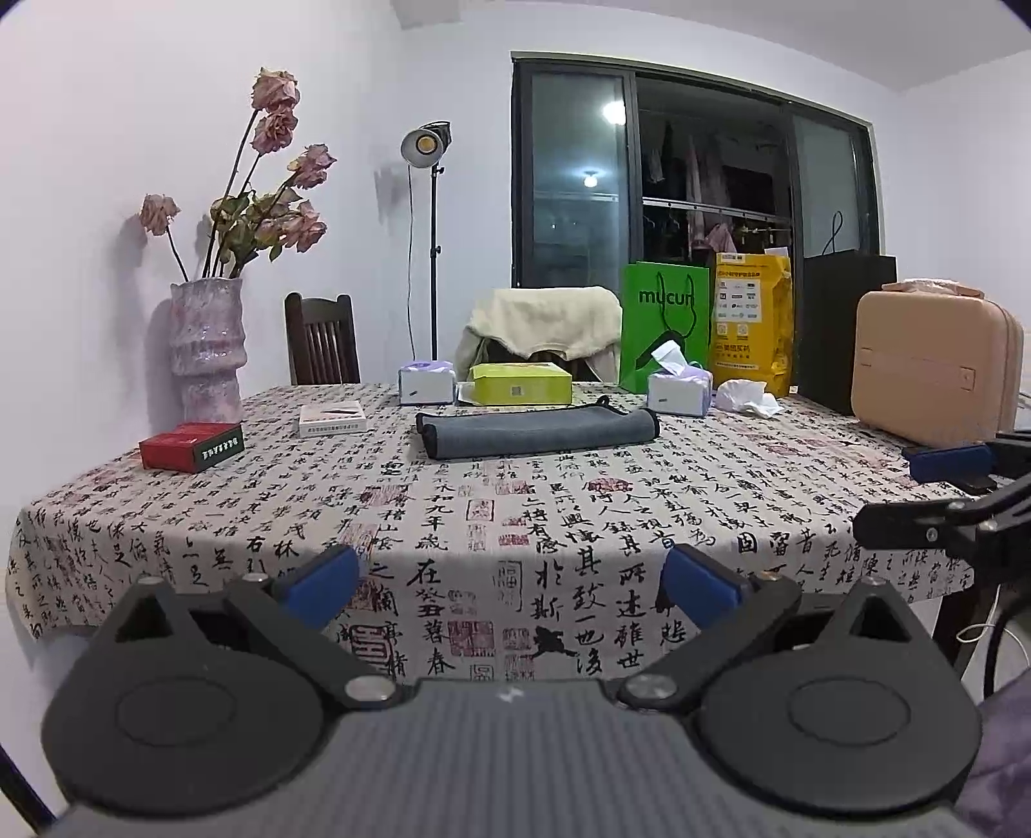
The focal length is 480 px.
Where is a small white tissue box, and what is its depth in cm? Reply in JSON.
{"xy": [424, 382], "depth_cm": 83.0}
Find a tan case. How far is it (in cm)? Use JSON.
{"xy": [910, 391], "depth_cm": 54.4}
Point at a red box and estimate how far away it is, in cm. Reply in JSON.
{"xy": [194, 446], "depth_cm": 46.6}
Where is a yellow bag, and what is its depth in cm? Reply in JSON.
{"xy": [753, 307], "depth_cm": 90.5}
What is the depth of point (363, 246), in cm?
174.2
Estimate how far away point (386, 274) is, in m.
2.05
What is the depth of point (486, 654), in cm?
34.5
